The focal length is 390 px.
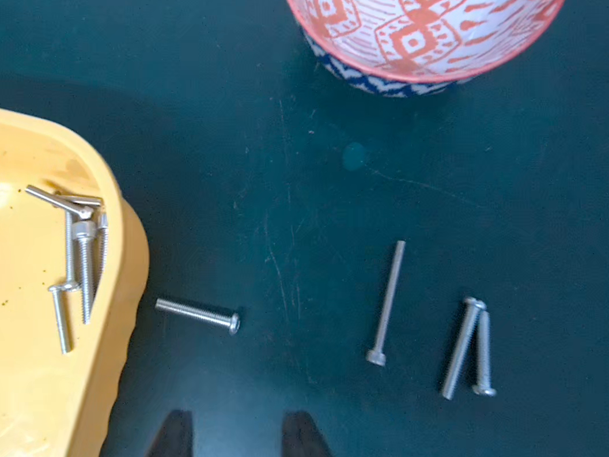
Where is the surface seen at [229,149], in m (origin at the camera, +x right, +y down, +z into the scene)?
(-0.043, -0.041, 0.212)

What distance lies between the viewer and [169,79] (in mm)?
219

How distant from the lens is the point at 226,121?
0.22 m

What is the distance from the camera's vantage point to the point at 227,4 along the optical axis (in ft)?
0.76

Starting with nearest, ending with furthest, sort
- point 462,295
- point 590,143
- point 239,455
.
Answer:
point 239,455
point 462,295
point 590,143

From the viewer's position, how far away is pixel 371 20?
0.734 feet

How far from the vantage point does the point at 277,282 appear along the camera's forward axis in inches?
7.84

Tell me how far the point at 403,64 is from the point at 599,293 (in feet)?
0.45

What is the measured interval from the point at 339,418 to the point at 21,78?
0.845ft

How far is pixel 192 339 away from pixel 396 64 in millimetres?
171

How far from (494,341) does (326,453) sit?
146mm

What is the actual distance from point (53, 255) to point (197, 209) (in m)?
0.08

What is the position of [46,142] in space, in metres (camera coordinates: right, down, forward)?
(-0.106, -0.033, 0.141)

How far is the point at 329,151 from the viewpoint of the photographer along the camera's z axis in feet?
0.71

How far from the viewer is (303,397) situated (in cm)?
18.9

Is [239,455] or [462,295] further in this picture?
[462,295]

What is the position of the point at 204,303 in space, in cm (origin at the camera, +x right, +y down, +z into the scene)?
(-5.2, 3.6, 19.3)

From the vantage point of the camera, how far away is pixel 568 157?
0.23m

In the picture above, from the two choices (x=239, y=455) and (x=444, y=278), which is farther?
(x=444, y=278)

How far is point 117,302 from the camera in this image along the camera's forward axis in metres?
0.14

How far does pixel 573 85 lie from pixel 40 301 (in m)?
0.30

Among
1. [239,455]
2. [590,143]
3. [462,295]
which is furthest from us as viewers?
[590,143]

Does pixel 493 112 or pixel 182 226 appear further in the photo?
pixel 493 112
